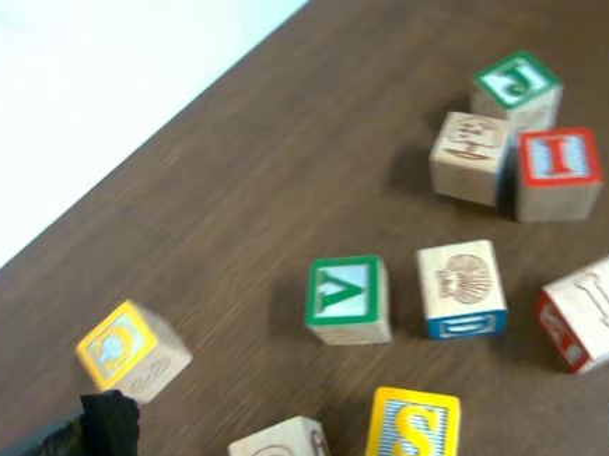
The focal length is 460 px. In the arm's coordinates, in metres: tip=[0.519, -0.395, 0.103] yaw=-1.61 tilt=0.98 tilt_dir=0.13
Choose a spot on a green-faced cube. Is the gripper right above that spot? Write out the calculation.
Green-faced cube: pixel (347, 312)
Where the gripper would land: (406, 448)
Gap right in the image ≈ -0.021 m
Gap up in the image ≈ 0.051 m
Image right, in the arm's axes = (cos(yaw), sin(yaw)) = (cos(-1.61), sin(-1.61)) = (-0.039, -0.999)
Image up, in the arm's axes = (-sin(yaw), cos(yaw)) = (0.999, -0.039)
Move = gap right × image right + gap up × image up = -0.021 × (-0.039, -0.999) + 0.051 × (0.999, -0.039) = (0.052, 0.019) m
Target = tip + move = (0.519, -0.395) + (0.052, 0.019) = (0.571, -0.376) m
Length of the move = √(0.052² + 0.019²) = 0.055 m
Lined up (within 0.02 m)? 0.055 ≥ 0.02, so no
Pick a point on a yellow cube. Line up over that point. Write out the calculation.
Yellow cube: pixel (415, 418)
Where the gripper would land: (406, 448)
Gap right in the image ≈ 0.004 m
Gap up in the image ≈ 0.010 m
Image right, in the arm's axes = (cos(yaw), sin(yaw)) = (cos(-1.61), sin(-1.61)) = (-0.039, -0.999)
Image up, in the arm's axes = (-sin(yaw), cos(yaw)) = (0.999, -0.039)
Move = gap right × image right + gap up × image up = 0.004 × (-0.039, -0.999) + 0.010 × (0.999, -0.039) = (0.010, -0.004) m
Target = tip + move = (0.519, -0.395) + (0.010, -0.004) = (0.529, -0.399) m
Length of the move = √(0.010² + (-0.004)²) = 0.011 m
Lined up already (within 0.02 m)? 0.011 < 0.02, so yes
